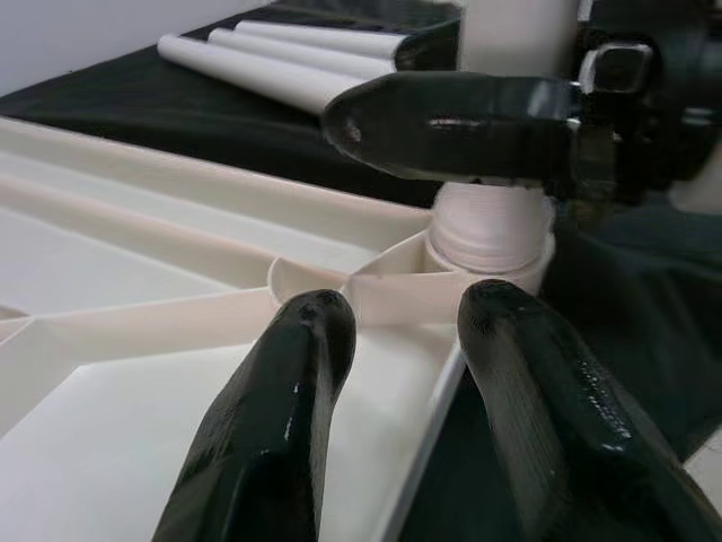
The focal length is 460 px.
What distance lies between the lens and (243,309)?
18.7 cm

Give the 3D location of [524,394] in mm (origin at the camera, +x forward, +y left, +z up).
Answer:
(68, -24, -19)

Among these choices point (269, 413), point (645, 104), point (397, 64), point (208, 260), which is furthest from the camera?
point (208, 260)

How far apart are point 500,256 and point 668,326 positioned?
0.104 metres

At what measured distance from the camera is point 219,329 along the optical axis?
7.37 inches

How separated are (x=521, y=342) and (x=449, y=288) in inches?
4.08

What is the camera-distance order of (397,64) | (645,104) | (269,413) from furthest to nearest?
(397,64) > (645,104) > (269,413)

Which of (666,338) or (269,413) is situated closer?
(269,413)

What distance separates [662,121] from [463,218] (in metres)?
0.076

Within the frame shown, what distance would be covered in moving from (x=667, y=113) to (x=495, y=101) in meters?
0.038

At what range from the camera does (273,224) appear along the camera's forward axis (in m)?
0.237

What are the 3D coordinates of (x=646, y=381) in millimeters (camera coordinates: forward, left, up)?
(194, -121, -48)

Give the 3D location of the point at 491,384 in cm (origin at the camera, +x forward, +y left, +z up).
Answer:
(8.4, -2.3, -2.1)

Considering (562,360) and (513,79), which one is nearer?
(562,360)

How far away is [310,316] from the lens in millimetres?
82

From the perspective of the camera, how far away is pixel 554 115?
0.110m

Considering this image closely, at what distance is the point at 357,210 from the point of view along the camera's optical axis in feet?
0.730

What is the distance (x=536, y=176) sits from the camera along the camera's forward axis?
117 mm

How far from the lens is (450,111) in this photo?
0.107 m

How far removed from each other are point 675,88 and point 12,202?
348 mm

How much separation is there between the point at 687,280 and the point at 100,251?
306 mm

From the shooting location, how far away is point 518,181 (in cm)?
11.9

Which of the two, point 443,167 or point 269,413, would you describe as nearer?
point 269,413
